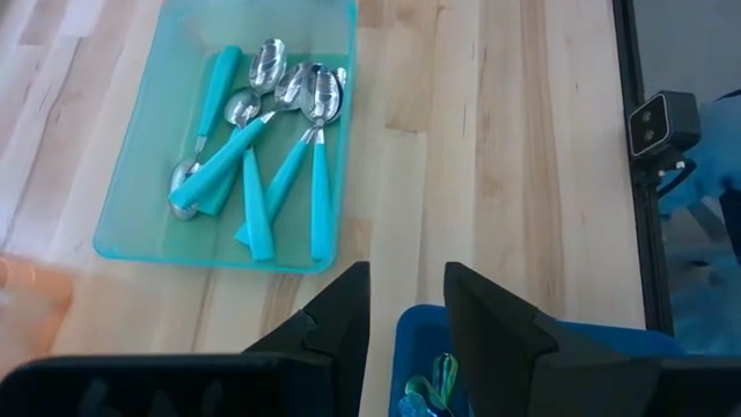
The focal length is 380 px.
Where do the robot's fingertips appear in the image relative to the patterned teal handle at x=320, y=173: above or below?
The robot's fingertips appear below the patterned teal handle at x=320, y=173 in the image.
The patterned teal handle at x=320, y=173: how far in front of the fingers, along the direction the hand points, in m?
0.238 m from the fingertips.
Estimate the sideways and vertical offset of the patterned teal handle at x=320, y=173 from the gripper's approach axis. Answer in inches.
Go 2.4 in to the left and 1.1 in down.
